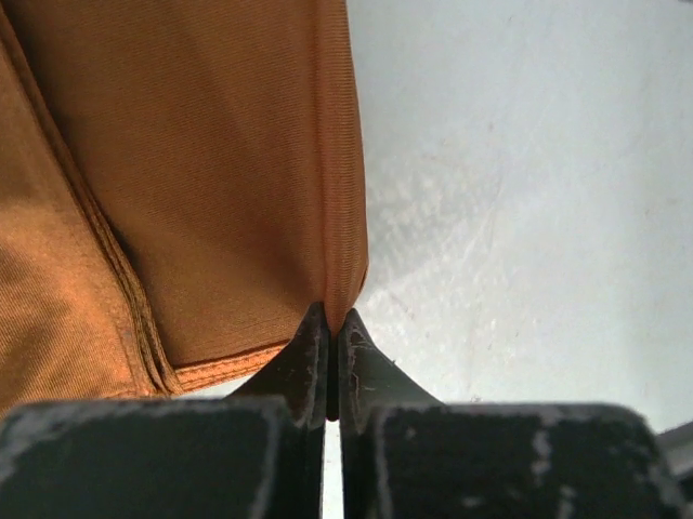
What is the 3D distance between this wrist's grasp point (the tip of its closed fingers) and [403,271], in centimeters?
2.6

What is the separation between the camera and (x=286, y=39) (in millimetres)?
113

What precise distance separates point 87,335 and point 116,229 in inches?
1.40

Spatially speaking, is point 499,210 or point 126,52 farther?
point 499,210

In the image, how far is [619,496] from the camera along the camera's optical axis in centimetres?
3.0

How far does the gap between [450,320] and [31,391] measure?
13.7cm

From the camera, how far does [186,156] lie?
121mm

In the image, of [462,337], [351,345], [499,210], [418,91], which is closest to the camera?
[351,345]

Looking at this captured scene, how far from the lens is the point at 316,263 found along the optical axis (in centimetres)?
13.9

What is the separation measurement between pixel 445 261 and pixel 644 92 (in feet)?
0.25

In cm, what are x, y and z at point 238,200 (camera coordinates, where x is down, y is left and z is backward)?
(-1.6, 3.0, -12.8)

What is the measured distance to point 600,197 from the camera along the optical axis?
150 millimetres

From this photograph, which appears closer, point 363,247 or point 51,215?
point 51,215

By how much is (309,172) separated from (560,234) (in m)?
0.09

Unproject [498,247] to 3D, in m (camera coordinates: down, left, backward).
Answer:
(-0.004, -0.050, -0.154)

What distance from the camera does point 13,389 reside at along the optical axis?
137 mm

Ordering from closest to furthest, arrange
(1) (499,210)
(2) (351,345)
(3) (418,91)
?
(2) (351,345), (3) (418,91), (1) (499,210)

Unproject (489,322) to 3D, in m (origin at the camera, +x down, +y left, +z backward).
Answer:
(0.023, -0.052, -0.169)

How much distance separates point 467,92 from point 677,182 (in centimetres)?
8.2

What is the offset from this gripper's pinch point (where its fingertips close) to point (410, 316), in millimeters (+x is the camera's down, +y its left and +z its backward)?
(1, -25, -13)

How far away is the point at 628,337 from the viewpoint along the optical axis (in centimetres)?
18.3

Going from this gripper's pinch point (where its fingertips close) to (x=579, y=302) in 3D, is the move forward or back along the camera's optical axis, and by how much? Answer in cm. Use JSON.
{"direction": "forward", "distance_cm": 2.1}

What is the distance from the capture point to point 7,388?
13.6 cm

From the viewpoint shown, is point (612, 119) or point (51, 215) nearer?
point (51, 215)

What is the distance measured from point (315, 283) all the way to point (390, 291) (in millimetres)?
28

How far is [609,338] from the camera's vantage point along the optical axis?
182mm

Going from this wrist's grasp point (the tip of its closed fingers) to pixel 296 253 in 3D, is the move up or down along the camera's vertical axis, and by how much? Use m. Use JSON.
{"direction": "up", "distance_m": 0.020}
